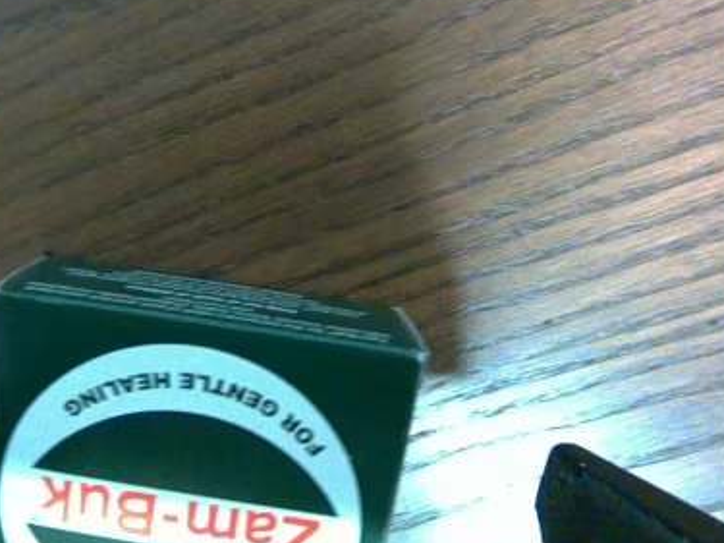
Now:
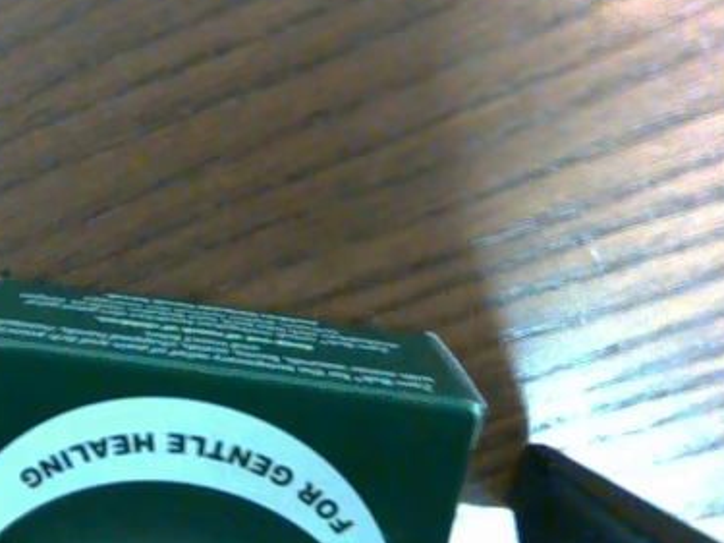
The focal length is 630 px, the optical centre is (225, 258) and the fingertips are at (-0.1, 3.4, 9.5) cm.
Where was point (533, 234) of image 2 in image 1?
[481, 227]
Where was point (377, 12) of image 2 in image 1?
[353, 46]
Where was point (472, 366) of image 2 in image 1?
[430, 334]
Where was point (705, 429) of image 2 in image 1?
[626, 392]
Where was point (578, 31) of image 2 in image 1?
[514, 64]
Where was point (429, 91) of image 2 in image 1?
[394, 110]
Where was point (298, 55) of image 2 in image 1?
[289, 79]
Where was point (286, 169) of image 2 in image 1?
[279, 171]
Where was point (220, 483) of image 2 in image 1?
[220, 413]
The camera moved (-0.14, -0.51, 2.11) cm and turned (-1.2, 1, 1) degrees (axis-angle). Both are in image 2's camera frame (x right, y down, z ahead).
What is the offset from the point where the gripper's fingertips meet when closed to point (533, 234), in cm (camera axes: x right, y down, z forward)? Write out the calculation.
In image 1: (481, 227)
Lens distortion: small
Without the rotation = (481, 227) rotated by (1.2, -1, -1) degrees = (468, 210)
Shift in x = 468 - 533 = -65 px
Pixels from centre = 468 - 225 = 243 px
Depth = (focal length · move right - pixels from centre · move ahead) / shift = (630 · (-0.14) - 243 · 2.11) / (-65) = (-88.2 - 512.73) / (-65) = -600.93 / (-65) = 9.2 cm
Right of the camera = (x - centre x) · depth / focal length = (533 - 225) · 9.2 / 630 = 4.5 cm
Down from the camera = (y - centre y) · depth / focal length = (234 - 258) · 9.2 / 630 = -0.4 cm
From the fingertips = (right, down, depth) - fingertips = (4.5, -0.4, 9.2) - (-0.1, 3.4, 9.5) = (4.6, -3.8, -0.3) cm
Would closing now pinch that exact spot? no
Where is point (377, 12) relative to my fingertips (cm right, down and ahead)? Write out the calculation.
In image 1: (353, 46)
Lens distortion: small
Without the rotation = (353, 46) rotated by (1.2, -1, -1) degrees = (339, 30)
Shift in x = 339 - 377 = -38 px
Pixels from centre = 339 - 225 = 114 px
Depth = (focal length · move right - pixels from centre · move ahead) / shift = (630 · (-0.14) - 114 · 2.11) / (-38) = (-88.2 - 240.54) / (-38) = -328.74 / (-38) = 8.7 cm
Right of the camera = (x - centre x) · depth / focal length = (377 - 225) · 8.7 / 630 = 2.1 cm
Down from the camera = (y - centre y) · depth / focal length = (12 - 258) · 8.7 / 630 = -3.4 cm
From the fingertips = (right, down, depth) - fingertips = (2.1, -3.4, 8.7) - (-0.1, 3.4, 9.5) = (2.2, -6.8, -0.8) cm
Would closing now pinch that exact spot? no
